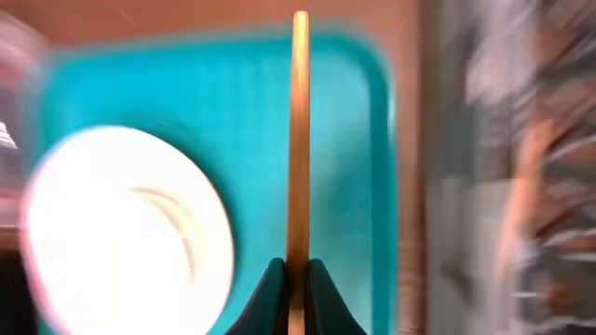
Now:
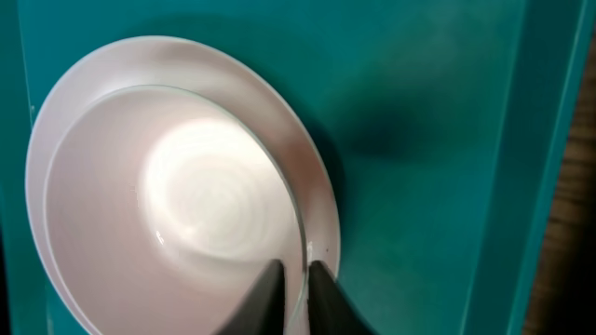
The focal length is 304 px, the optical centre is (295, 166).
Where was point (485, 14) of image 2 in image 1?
[351, 174]
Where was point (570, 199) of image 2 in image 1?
[409, 274]
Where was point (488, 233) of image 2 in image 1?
[372, 296]
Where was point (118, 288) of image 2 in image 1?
out of view
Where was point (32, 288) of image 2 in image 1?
out of view
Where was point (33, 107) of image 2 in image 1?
hidden
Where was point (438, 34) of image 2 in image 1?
[328, 185]
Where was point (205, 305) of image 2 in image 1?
out of view
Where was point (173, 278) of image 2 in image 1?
out of view
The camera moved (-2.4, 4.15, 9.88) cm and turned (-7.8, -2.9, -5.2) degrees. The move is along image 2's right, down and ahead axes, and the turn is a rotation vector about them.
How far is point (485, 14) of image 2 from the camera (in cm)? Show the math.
Same point in image 1: (351, 174)
Lens distortion: small
Corrected for the turn = (351, 174) rotated by (7.8, 2.9, 5.2) degrees = (368, 138)
Parallax in y = 138 - 14 = 124 px
Pixels from centre = 138 - 166 = -28 px
Depth = (focal length * move down - pixels from centre * move ahead) / parallax = (304 * 4.15 - (-28) * 9.88) / 124 = (1261.6 - (-276.64)) / 124 = 1538.24 / 124 = 12.4 cm
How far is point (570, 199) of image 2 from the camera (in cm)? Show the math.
Same point in image 1: (409, 274)
Lens distortion: small
Corrected for the turn = (409, 274) rotated by (7.8, 2.9, 5.2) degrees = (414, 241)
Parallax in x = 414 - 570 = -156 px
Pixels from centre = 414 - 295 = 119 px
Depth = (focal length * move right - pixels from centre * move ahead) / parallax = (304 * (-2.4) - 119 * 9.88) / (-156) = (-729.6 - 1175.72) / (-156) = -1905.32 / (-156) = 12.2 cm
